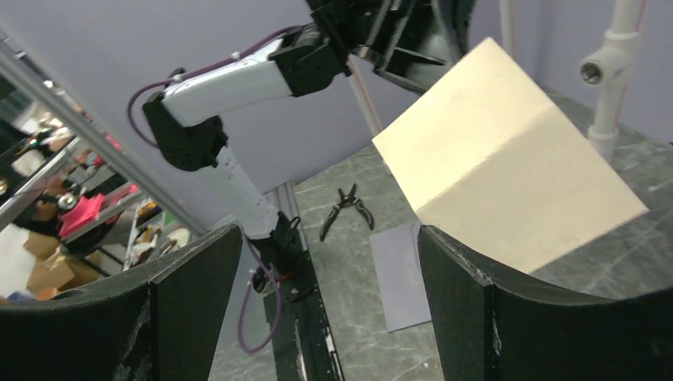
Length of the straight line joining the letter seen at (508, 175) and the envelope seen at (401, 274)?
48.3 centimetres
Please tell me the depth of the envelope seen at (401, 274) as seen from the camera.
66.4 centimetres
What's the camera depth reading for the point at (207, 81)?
43.2 centimetres
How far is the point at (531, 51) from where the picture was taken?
86.1 centimetres
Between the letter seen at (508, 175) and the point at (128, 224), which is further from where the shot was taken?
the point at (128, 224)
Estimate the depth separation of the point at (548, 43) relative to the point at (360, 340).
19.0 centimetres
